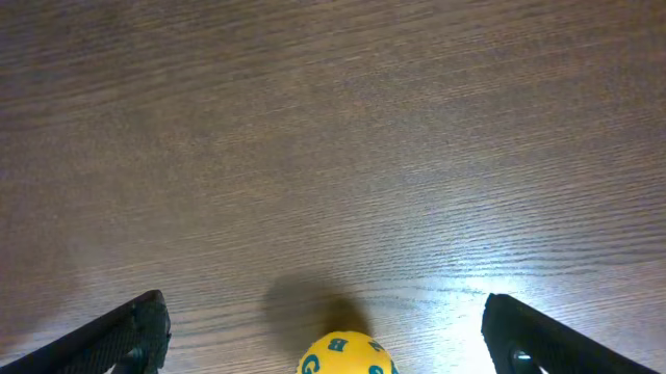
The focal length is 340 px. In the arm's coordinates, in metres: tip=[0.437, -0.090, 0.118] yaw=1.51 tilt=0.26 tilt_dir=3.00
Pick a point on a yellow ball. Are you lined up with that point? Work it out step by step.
Yellow ball: at (346, 353)
Spot straight below the gripper: (326, 206)
Gap right in the picture ≈ 0.012 m
Gap up in the picture ≈ -0.077 m
Picture right, in the arm's axes = (cos(yaw), sin(yaw)) = (cos(1.51), sin(1.51)) = (0.061, 0.998)
Picture up, in the arm's axes = (-sin(yaw), cos(yaw)) = (-0.998, 0.061)
Move = gap right · picture right + gap up · picture up = 0.012 · (0.061, 0.998) + (-0.077) · (-0.998, 0.061) = (0.078, 0.007) m
Goal = tip + move = (0.437, -0.090) + (0.078, 0.007) = (0.515, -0.083) m
Length of the move = √(0.078² + 0.007²) = 0.078 m
Lined up (within 0.02 m)? 0.078 ≥ 0.02, so no
